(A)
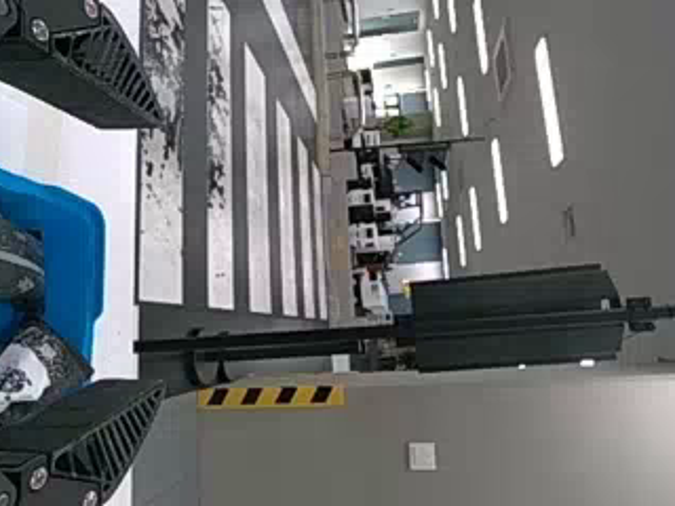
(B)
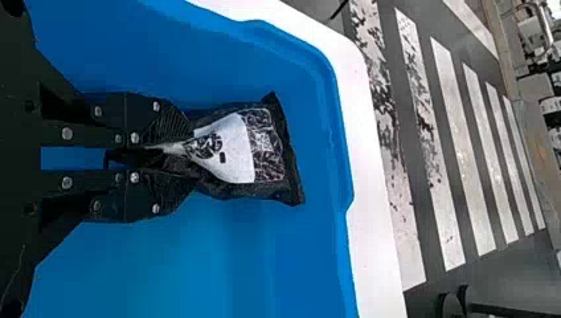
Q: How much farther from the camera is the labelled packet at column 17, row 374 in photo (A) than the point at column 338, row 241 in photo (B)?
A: 0.20 meters
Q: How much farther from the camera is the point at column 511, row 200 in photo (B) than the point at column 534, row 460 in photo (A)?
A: 1.42 meters
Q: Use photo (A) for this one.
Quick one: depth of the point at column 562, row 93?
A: roughly 4.22 meters
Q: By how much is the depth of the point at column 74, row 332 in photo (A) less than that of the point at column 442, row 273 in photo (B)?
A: 1.56 meters
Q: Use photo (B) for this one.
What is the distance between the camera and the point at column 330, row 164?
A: roughly 0.20 meters
